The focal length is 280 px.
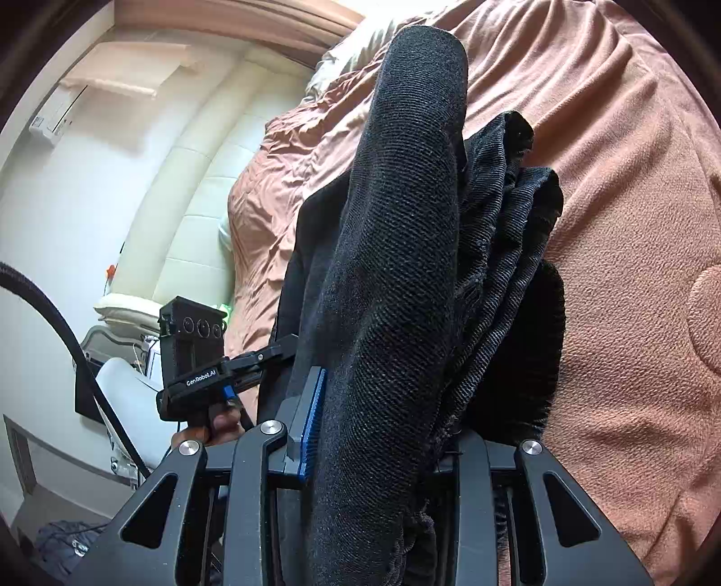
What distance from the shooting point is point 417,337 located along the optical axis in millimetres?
66

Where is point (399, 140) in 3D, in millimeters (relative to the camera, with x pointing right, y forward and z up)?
(11, 68, 46)

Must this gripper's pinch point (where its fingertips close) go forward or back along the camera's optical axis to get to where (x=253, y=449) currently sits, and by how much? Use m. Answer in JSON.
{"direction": "back", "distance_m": 0.054}

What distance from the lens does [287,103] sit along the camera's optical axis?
1.207 metres

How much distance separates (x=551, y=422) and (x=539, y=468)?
4.95 inches

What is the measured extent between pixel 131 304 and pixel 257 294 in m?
0.587

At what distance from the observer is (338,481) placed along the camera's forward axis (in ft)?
0.229

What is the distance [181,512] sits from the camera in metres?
0.047

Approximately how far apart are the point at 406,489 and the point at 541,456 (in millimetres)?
42

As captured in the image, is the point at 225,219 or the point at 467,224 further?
the point at 225,219

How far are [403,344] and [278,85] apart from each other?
5.674ft

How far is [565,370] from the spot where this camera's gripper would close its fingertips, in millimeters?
149

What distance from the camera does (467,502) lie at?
5.3 cm

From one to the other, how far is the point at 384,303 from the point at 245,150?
1372mm

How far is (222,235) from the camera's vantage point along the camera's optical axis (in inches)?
39.11

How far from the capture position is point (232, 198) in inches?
39.33

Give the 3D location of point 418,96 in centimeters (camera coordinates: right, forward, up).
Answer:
(1.8, 6.5, 6.2)

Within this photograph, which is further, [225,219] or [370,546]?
[225,219]

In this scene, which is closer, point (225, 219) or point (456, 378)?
point (456, 378)

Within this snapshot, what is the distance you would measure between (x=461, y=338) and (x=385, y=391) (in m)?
0.029

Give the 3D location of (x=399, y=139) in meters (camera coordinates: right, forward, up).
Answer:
(0.011, 0.068, 0.047)

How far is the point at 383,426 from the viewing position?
6.7cm

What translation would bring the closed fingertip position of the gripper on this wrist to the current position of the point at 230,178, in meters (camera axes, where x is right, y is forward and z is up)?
(-0.554, 0.926, 0.607)

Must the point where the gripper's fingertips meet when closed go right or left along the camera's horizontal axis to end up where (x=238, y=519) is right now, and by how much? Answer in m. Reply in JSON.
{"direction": "left", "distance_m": 0.029}

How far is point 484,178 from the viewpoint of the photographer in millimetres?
81
